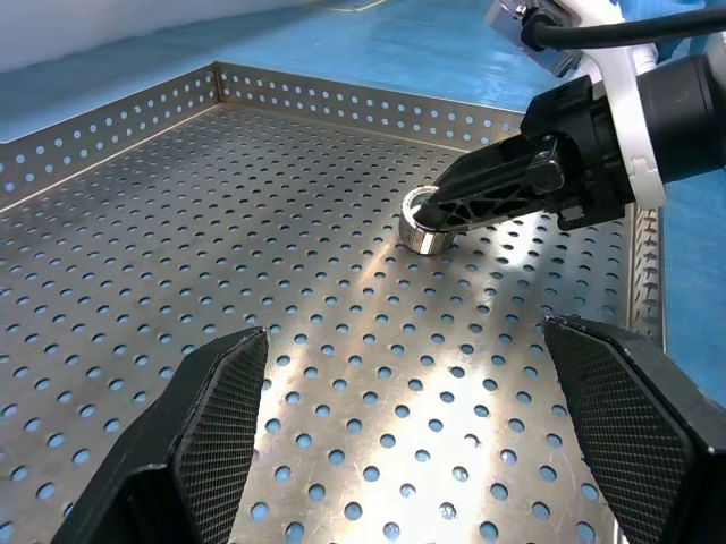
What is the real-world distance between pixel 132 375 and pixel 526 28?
0.22 m

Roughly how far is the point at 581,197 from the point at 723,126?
0.05 meters

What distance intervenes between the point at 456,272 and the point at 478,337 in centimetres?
4.7

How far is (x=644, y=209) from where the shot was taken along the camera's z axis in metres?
0.18

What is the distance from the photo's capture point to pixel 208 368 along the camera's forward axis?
0.08 m

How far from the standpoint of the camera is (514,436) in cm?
17.7

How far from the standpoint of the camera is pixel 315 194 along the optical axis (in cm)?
31.2

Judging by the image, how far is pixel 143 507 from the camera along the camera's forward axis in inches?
2.41

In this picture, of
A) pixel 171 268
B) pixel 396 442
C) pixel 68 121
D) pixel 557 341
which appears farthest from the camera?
pixel 68 121

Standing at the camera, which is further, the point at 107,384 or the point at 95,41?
the point at 95,41

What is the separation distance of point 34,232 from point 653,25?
335 millimetres

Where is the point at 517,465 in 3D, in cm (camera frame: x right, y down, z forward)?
(5.8, 7.0, 16.8)

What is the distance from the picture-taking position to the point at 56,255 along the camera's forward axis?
0.856 ft

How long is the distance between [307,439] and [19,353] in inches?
5.74

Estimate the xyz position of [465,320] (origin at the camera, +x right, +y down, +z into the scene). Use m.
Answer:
(0.051, 0.020, 0.223)

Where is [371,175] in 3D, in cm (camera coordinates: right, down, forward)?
(0.6, -8.0, 33.4)

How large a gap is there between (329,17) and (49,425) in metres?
0.74

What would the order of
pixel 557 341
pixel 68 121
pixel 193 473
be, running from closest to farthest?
pixel 193 473
pixel 557 341
pixel 68 121

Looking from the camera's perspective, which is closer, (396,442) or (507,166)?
(396,442)

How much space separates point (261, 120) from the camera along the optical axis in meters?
0.41

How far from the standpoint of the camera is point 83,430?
178 mm

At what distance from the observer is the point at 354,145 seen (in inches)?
14.60

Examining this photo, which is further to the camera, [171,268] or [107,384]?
[171,268]
